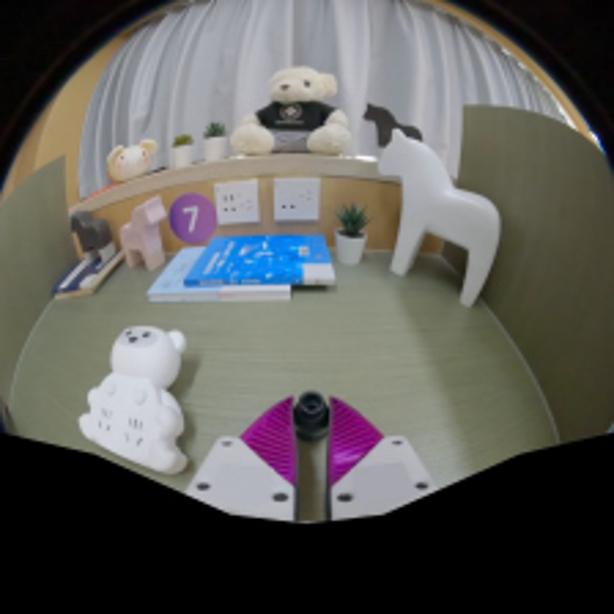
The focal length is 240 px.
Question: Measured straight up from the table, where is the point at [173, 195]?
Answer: 13.9 cm

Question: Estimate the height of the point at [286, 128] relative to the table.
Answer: 25.9 cm

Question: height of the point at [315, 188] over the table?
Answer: 13.2 cm

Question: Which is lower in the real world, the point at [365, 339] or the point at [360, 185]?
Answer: the point at [365, 339]

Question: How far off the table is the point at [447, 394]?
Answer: 0.0 cm

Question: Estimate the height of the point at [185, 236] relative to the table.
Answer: 4.2 cm

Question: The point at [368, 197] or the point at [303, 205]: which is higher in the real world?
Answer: the point at [368, 197]

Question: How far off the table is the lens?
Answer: 21.0 cm

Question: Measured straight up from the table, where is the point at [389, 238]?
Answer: 3.2 cm

